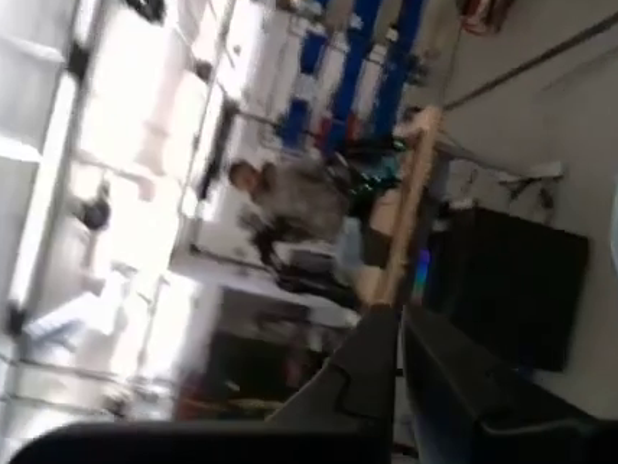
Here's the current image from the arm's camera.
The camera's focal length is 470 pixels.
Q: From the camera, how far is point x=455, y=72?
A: 4.50 metres
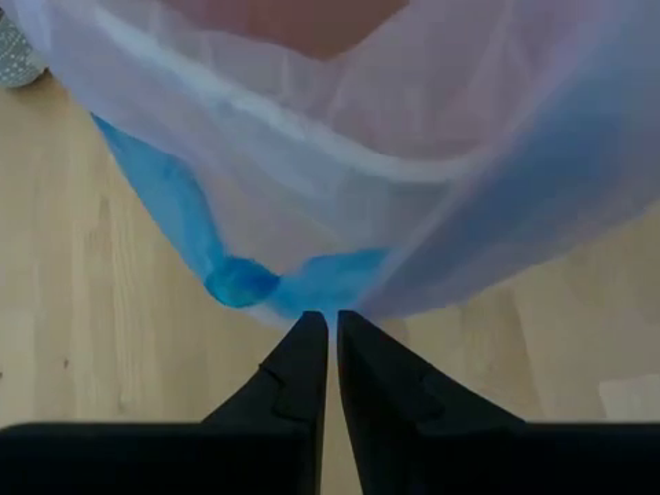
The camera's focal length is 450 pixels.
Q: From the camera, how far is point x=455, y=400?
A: 0.06 metres
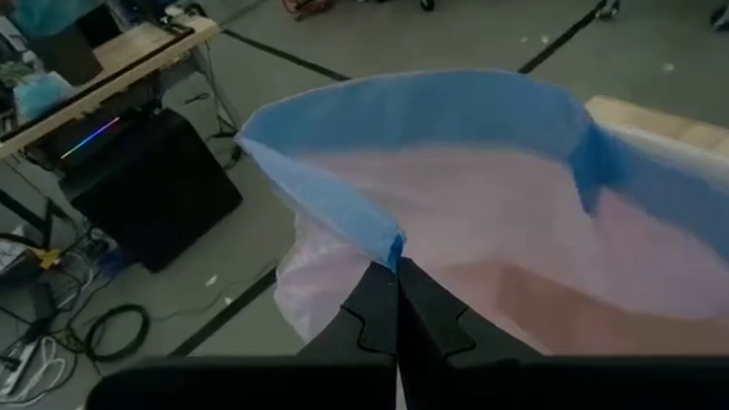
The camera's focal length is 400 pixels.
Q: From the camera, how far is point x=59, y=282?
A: 2.11 metres
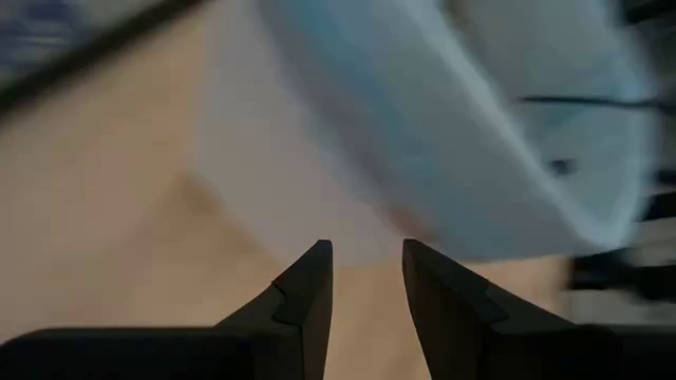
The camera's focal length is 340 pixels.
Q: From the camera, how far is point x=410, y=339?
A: 0.42 metres
